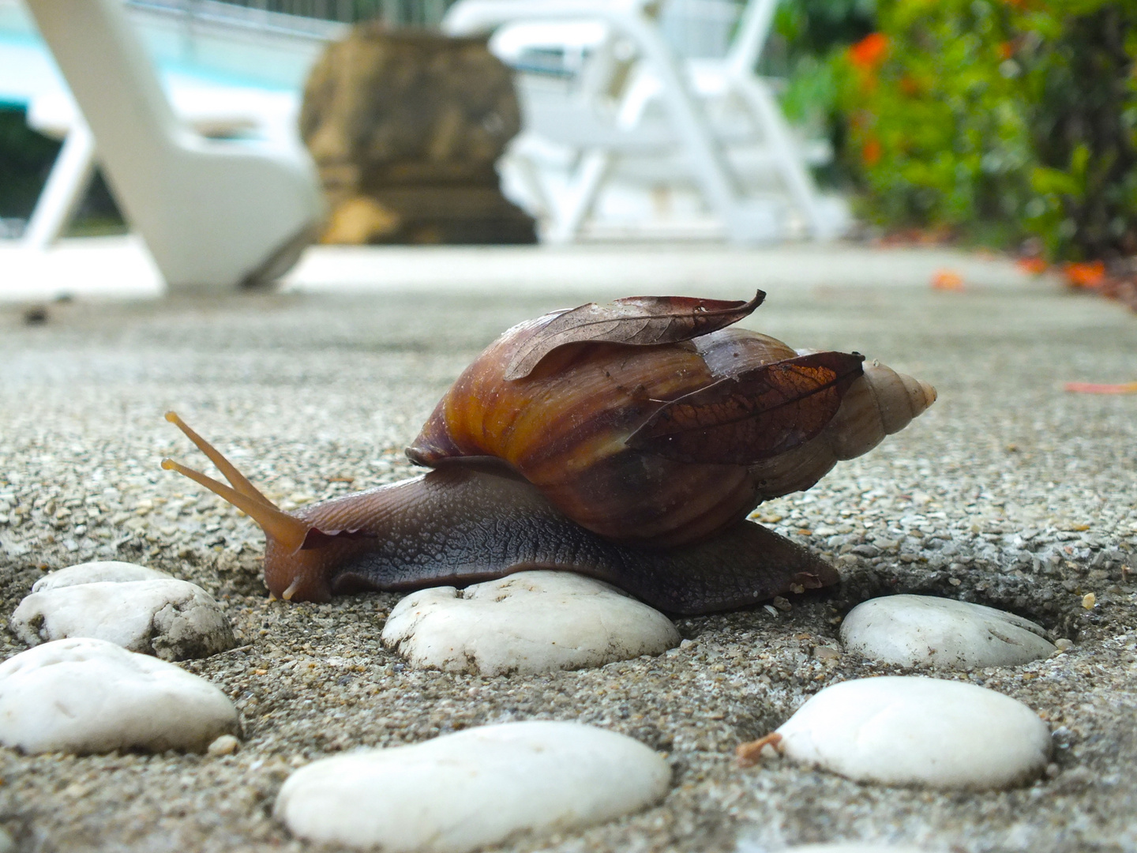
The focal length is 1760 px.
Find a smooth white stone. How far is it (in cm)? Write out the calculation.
Location: (526, 625)
Edges: (384, 628), (671, 623)
Size in pixels = sqrt((671 - 384)^2 + (628 - 623)^2) = 287 px
True size: about 4.4 cm
Depth = focal length * true size / size in pixels = 1760 * 4.4 / 287 = 27.0 cm
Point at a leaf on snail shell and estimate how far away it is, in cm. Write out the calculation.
Location: (630, 325)
Edges: (519, 347), (764, 297)
Size in pixels = sqrt((764 - 519)^2 + (347 - 297)^2) = 250 px
True size: about 3.9 cm
Depth = focal length * true size / size in pixels = 1760 * 3.9 / 250 = 27.5 cm
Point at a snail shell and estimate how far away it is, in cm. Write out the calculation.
Location: (648, 390)
Edges: (407, 449), (930, 403)
Size in pixels = sqrt((930 - 407)^2 + (449 - 403)^2) = 525 px
True size: about 8.2 cm
Depth = focal length * true size / size in pixels = 1760 * 8.2 / 525 = 27.5 cm
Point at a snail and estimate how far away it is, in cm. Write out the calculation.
Location: (601, 462)
Edges: (168, 467), (930, 393)
Size in pixels = sqrt((930 - 168)^2 + (467 - 393)^2) = 766 px
True size: about 12.1 cm
Depth = focal length * true size / size in pixels = 1760 * 12.1 / 766 = 27.8 cm
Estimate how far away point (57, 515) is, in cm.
30.6
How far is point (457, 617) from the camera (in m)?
0.268
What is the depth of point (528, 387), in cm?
27.4
